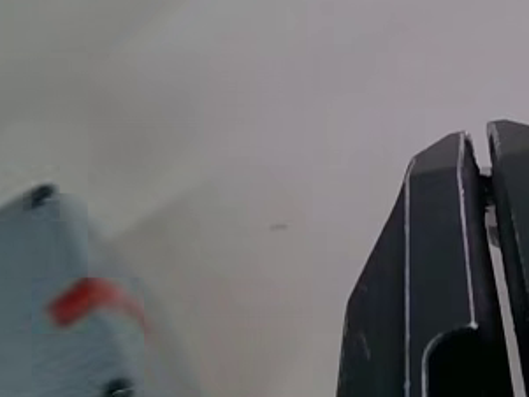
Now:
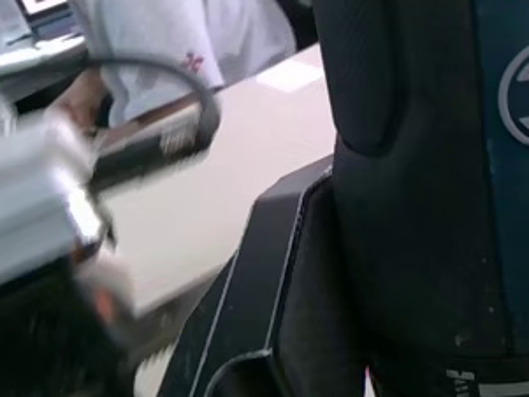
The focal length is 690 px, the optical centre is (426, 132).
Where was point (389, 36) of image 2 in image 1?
moved
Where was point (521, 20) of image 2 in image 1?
moved
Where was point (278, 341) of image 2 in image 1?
on the gripper
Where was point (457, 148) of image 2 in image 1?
moved
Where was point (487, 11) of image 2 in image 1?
moved
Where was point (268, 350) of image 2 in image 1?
on the gripper
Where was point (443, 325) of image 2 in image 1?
moved
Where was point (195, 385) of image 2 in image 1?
on the gripper
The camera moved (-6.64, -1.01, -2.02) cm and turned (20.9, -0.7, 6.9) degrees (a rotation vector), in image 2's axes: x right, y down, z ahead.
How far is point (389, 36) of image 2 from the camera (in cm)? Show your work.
Same point in image 1: it moved, so can't triangulate
Estimated depth ≈ 6.8 cm
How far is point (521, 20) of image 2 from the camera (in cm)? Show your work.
Same point in image 1: it moved, so can't triangulate
Estimated depth ≈ 6.6 cm
